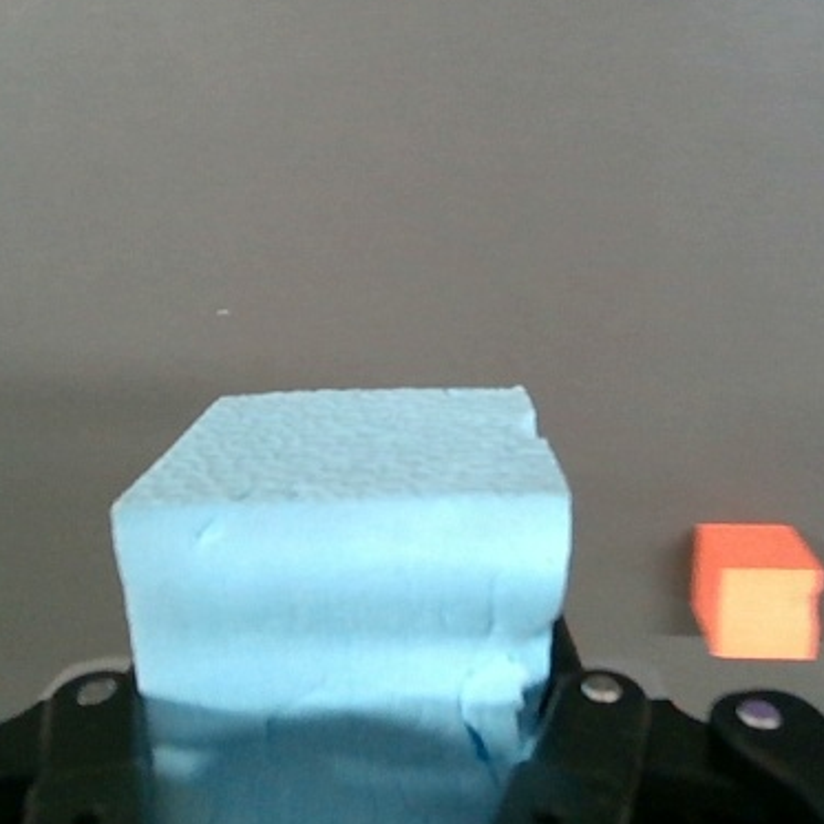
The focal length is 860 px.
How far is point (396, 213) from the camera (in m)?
0.555
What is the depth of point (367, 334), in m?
0.574
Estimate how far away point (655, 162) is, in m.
0.534
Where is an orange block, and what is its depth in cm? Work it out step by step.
Pixel: (756, 593)
Endpoints: (755, 660), (760, 523)
Apparent size = √((760 - 755)² + (660 - 523)²) = 137 px
Real size ≈ 8.8 cm
Distance from the camera = focal length · real size / apparent size = 860 · 8.8 / 137 = 55.2 cm
